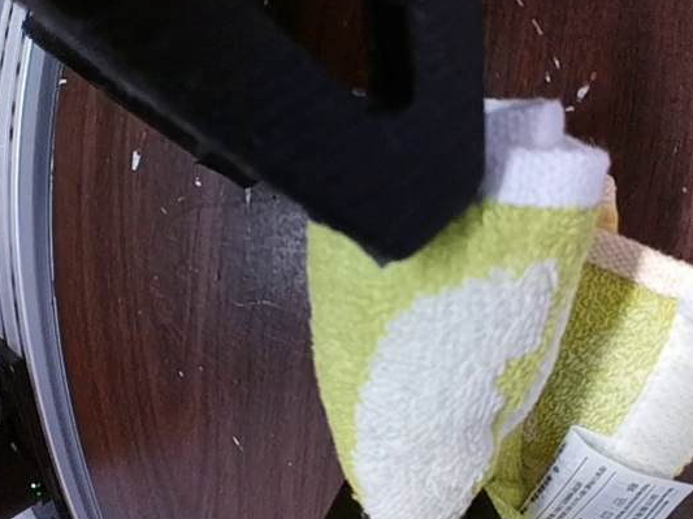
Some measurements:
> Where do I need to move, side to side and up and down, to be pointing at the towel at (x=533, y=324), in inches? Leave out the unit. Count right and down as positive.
(+0.6, -2.1)
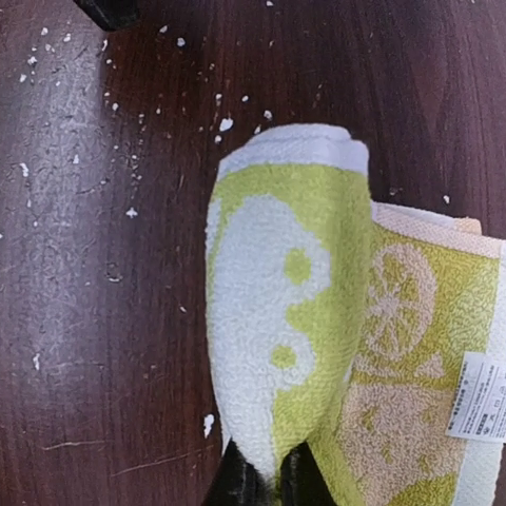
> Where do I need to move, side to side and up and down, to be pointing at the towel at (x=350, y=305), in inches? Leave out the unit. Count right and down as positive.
(+0.7, -1.8)
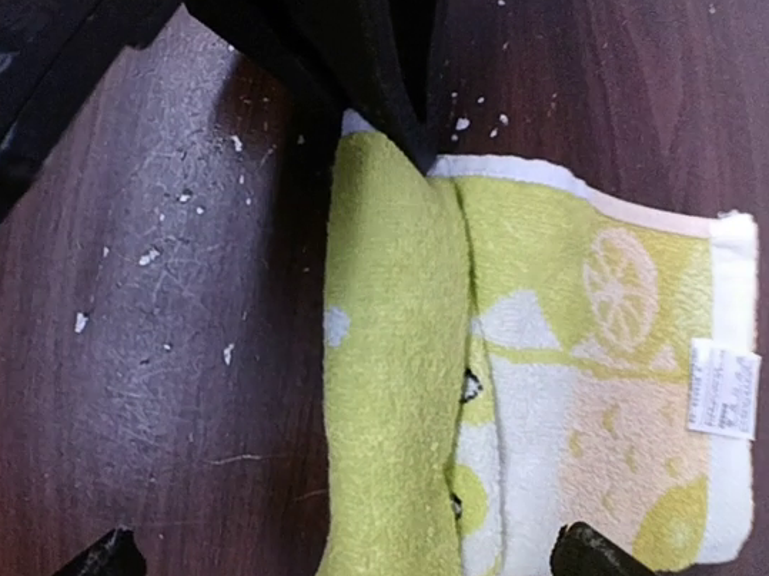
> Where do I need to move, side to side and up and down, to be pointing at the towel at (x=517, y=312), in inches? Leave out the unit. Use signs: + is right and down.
(+1.9, -1.3)
